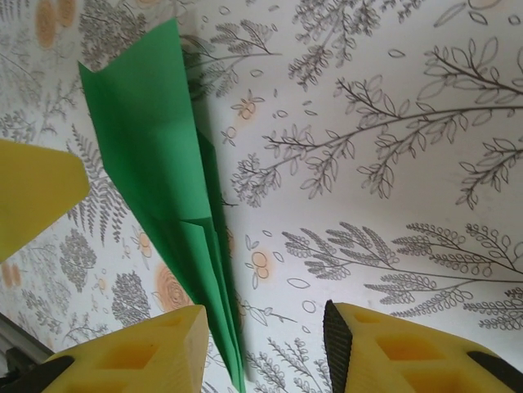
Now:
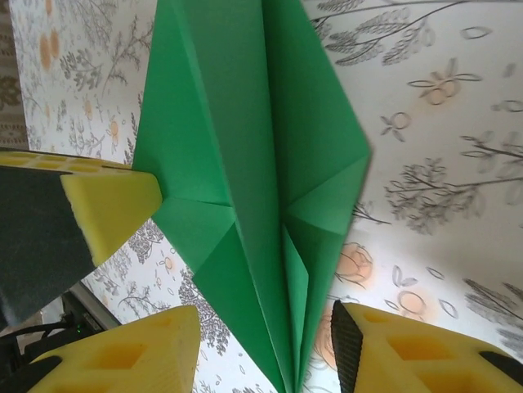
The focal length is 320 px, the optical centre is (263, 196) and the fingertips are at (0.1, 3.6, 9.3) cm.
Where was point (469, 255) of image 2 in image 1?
[281, 215]
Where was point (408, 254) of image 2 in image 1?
[250, 224]
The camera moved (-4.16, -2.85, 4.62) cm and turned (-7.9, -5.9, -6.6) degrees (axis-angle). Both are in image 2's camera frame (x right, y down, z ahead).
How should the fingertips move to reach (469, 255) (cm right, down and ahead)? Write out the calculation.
Match in image 1: (281, 215)
Lens distortion: small
Without the rotation = (281, 215) rotated by (7.9, 5.9, 6.6) degrees = (315, 175)
Disparity in x = 315 − 469 = -154 px
Pixels from centre = 315 − 263 = 52 px
Depth = (focal length × move right − pixels from centre × move ahead) ÷ disparity = (320 × (-4.16) − 52 × 4.62) ÷ (-154) = (-1331.2 − 240.24) ÷ (-154) = -1571.44 ÷ (-154) = 10.2 cm
Right of the camera = (x − centre x) × depth ÷ focal length = (469 − 263) × 10.2 ÷ 320 = 6.6 cm
Down from the camera = (y − centre y) × depth ÷ focal length = (255 − 196) × 10.2 ÷ 320 = 1.9 cm
Offset = (right, down, depth) − fingertips = (6.6, 1.9, 10.2) − (0.1, 3.6, 9.3) = (6.5, -1.7, 0.9) cm
Between the fingers? no
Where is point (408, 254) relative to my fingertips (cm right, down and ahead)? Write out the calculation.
Match in image 1: (250, 224)
Lens distortion: small
Without the rotation = (250, 224) rotated by (7.9, 5.9, 6.6) degrees = (282, 180)
Disparity in x = 282 − 408 = -126 px
Pixels from centre = 282 − 263 = 19 px
Depth = (focal length × move right − pixels from centre × move ahead) ÷ disparity = (320 × (-4.16) − 19 × 4.62) ÷ (-126) = (-1331.2 − 87.78) ÷ (-126) = -1418.98 ÷ (-126) = 11.3 cm
Right of the camera = (x − centre x) × depth ÷ focal length = (408 − 263) × 11.3 ÷ 320 = 5.1 cm
Down from the camera = (y − centre y) × depth ÷ focal length = (254 − 196) × 11.3 ÷ 320 = 2.0 cm
Offset = (right, down, depth) − fingertips = (5.1, 2.0, 11.3) − (0.1, 3.6, 9.3) = (5.0, -1.6, 2.0) cm
Between the fingers? no
